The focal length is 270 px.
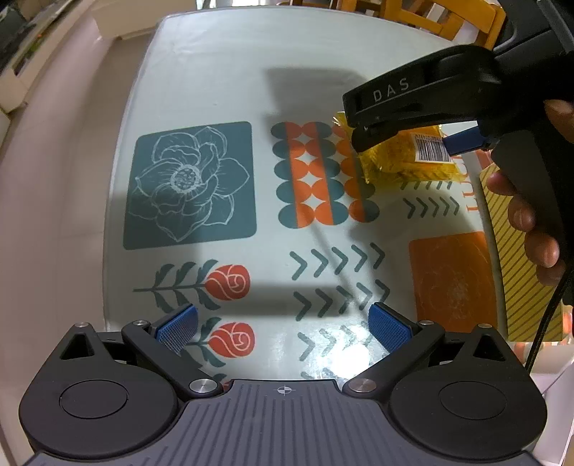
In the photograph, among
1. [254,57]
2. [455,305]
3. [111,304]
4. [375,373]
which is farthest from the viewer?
[254,57]

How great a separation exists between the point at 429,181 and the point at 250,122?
16.4 cm

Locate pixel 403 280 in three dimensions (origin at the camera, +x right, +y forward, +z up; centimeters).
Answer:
(8.9, 18.6, -2.6)

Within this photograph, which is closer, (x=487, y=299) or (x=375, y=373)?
(x=375, y=373)

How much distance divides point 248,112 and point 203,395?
21.3 centimetres

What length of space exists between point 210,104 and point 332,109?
108 mm

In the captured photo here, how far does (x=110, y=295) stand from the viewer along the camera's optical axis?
160mm

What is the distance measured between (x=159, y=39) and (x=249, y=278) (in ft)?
1.002

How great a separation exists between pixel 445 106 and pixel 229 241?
0.496 feet

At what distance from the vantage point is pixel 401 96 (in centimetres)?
10.0

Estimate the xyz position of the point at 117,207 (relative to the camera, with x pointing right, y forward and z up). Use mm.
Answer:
(-127, 175, 30)

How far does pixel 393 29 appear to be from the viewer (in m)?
0.279

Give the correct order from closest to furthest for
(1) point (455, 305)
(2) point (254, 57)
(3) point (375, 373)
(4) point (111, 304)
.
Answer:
(3) point (375, 373) → (4) point (111, 304) → (1) point (455, 305) → (2) point (254, 57)

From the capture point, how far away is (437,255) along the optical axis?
0.195 metres

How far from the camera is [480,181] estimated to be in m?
0.216

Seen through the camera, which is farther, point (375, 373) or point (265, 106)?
point (265, 106)

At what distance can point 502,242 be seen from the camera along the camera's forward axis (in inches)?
7.63

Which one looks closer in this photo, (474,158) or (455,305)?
(455,305)

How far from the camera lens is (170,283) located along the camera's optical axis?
168mm

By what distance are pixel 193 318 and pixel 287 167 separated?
0.419 feet

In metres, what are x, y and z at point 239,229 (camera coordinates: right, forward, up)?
(-0.030, 0.182, 0.012)

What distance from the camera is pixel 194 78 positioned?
0.697ft

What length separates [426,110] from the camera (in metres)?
0.099
